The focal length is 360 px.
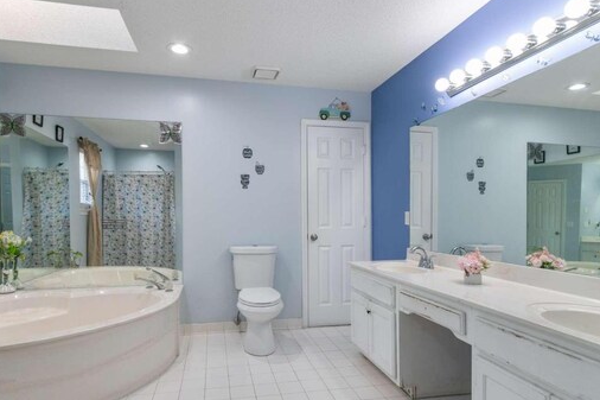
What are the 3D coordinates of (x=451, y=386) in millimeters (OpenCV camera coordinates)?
(959, 1180, 2297)

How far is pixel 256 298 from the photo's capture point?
2.92m

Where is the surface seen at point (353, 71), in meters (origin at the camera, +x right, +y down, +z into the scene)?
(0.48, -1.14, 3.22)

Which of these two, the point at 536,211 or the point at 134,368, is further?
the point at 134,368

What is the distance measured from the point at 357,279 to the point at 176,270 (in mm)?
1675

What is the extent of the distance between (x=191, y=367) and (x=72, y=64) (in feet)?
8.73

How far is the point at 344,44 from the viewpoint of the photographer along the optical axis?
2.69m

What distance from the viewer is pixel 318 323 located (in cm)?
365

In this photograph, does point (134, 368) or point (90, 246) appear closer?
point (134, 368)

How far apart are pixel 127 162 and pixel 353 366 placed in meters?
2.59

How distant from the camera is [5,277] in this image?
2769 millimetres

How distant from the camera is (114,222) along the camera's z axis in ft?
10.6

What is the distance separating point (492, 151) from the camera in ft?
7.34

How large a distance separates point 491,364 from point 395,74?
8.36 feet

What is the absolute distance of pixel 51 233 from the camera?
307cm

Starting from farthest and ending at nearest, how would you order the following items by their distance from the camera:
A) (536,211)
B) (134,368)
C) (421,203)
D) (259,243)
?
1. (259,243)
2. (421,203)
3. (134,368)
4. (536,211)

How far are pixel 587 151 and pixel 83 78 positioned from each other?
12.0 ft

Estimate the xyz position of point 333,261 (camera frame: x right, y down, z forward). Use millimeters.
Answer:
(345, 627, 3674)

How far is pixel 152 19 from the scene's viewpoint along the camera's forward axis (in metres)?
2.33

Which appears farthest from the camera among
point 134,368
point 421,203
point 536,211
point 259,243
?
point 259,243

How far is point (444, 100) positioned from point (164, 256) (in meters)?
2.70

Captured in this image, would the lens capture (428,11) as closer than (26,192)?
Yes

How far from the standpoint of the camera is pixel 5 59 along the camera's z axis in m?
2.95
